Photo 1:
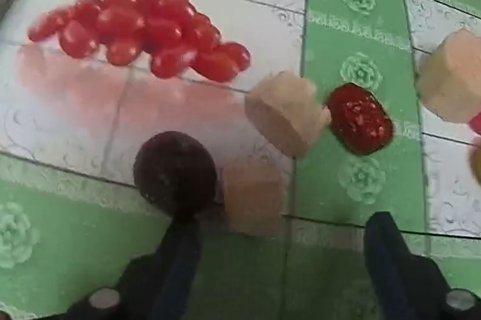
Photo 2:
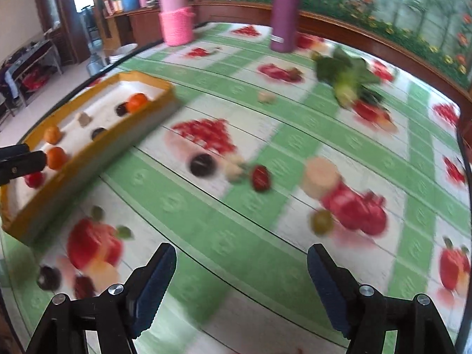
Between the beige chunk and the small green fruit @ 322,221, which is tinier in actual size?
The small green fruit
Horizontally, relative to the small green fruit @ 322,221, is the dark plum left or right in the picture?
Left
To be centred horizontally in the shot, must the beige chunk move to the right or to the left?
Left
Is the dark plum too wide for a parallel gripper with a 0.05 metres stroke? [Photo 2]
No
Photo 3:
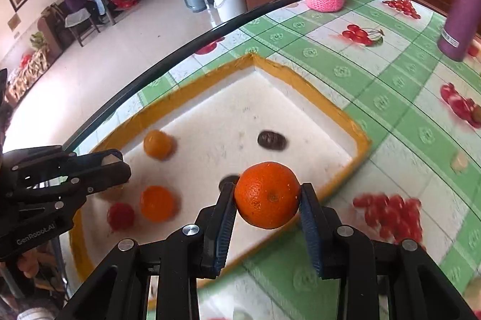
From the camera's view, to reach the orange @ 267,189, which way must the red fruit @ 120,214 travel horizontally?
Right
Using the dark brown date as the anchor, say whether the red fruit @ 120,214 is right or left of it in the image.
Left
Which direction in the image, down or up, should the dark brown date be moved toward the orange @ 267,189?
Down
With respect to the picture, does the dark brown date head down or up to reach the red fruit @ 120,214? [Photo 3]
Down
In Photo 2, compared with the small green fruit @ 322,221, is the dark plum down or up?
Up
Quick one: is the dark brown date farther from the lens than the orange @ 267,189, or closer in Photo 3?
Farther
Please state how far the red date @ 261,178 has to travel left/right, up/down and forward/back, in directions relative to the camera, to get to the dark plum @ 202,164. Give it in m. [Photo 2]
Left 0.062 metres; up 0.016 metres; forward 0.029 metres
